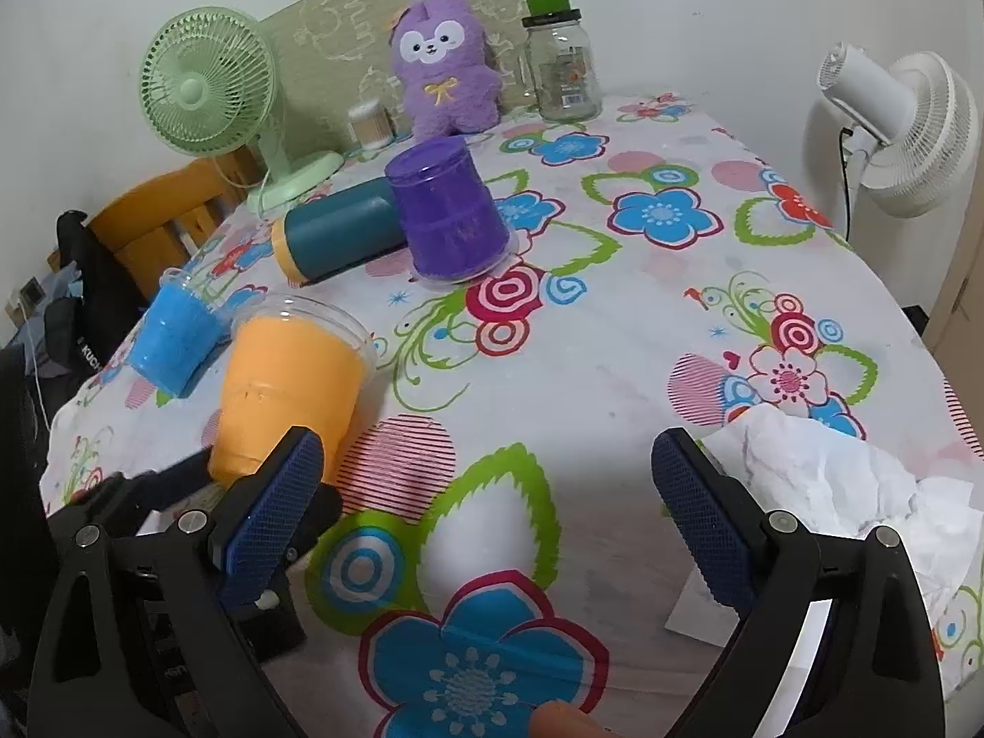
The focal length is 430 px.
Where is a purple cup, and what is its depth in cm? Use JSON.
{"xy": [453, 226], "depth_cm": 24.5}
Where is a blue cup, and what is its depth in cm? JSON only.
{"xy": [181, 331], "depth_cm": 25.3}
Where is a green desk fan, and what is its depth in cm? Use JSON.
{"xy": [212, 95], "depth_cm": 39.8}
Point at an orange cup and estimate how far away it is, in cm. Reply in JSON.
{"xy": [300, 366], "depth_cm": 17.2}
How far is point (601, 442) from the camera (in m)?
0.162
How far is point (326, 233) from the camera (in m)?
0.301
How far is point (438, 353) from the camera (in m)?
0.226
